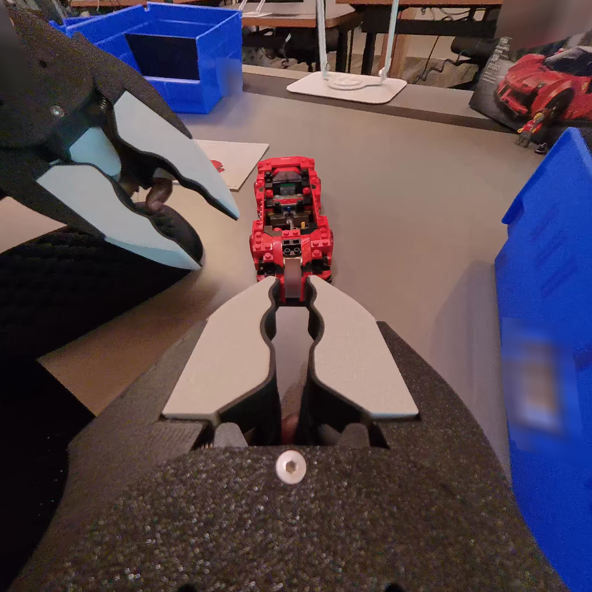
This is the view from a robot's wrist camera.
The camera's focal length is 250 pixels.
In this photo, of the lego box @ (541, 86) and the point at (221, 119), the more distant one is the point at (221, 119).
A straight line from the instruction booklet @ (237, 160) to the point at (27, 424) would be 34.6 centimetres long.
Comparing the instruction booklet @ (237, 160) and the point at (192, 371), the more distant object is the instruction booklet @ (237, 160).
